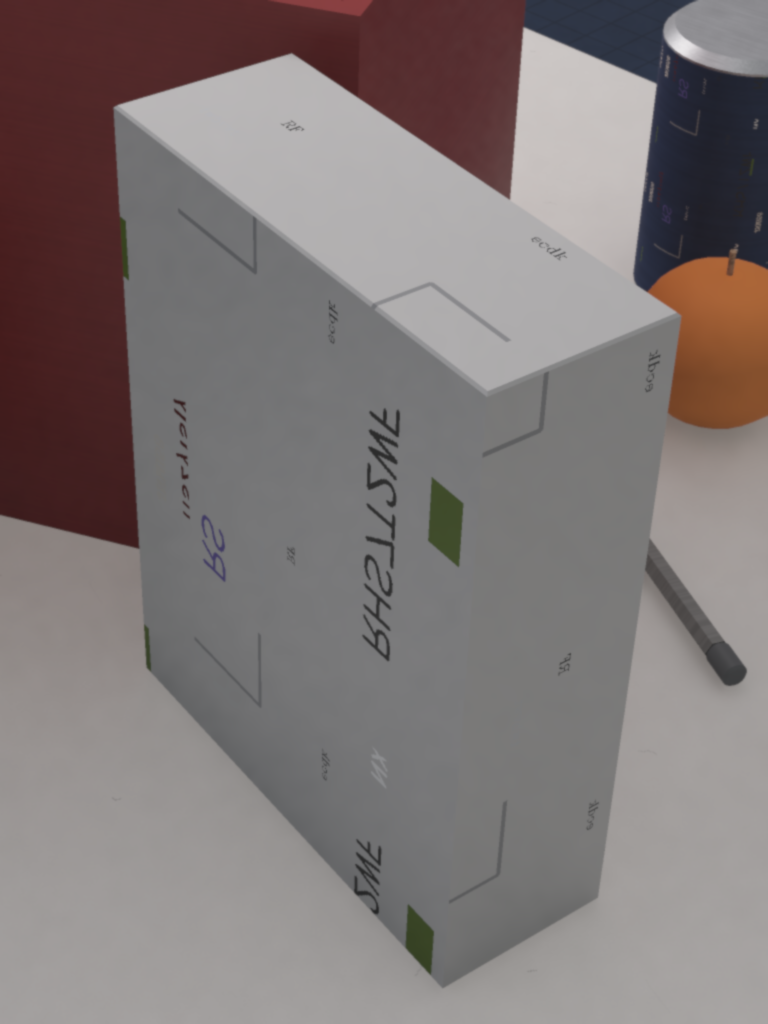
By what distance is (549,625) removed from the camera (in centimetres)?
52.2

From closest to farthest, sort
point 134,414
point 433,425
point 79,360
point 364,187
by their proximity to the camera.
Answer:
point 433,425
point 364,187
point 134,414
point 79,360

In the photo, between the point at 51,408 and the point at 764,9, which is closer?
the point at 51,408

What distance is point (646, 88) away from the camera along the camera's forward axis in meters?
1.031

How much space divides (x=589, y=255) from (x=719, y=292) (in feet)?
0.907

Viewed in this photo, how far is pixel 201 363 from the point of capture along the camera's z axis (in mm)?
571

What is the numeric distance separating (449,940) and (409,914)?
1.7cm

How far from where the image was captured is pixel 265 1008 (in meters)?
0.582

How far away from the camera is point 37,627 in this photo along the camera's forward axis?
2.310ft

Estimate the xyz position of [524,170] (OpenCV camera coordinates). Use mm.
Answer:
(66, -160, 962)

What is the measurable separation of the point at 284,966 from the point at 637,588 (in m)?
0.157

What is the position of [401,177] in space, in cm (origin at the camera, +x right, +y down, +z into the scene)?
(0.5, -8.7, 53.2)

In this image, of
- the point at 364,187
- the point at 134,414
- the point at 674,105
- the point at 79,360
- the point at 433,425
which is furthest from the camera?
the point at 674,105

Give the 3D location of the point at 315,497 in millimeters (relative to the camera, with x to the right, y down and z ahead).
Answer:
(-18, -4, 543)

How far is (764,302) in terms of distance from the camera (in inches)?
30.30

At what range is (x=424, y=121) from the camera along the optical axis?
0.677m

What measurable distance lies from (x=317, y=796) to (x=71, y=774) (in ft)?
0.290

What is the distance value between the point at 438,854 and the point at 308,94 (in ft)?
0.695

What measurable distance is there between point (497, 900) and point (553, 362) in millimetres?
183

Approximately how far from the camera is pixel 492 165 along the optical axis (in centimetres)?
79.1

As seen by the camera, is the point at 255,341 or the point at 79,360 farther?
the point at 79,360

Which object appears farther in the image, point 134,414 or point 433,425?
point 134,414

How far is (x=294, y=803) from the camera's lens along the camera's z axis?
2.060ft
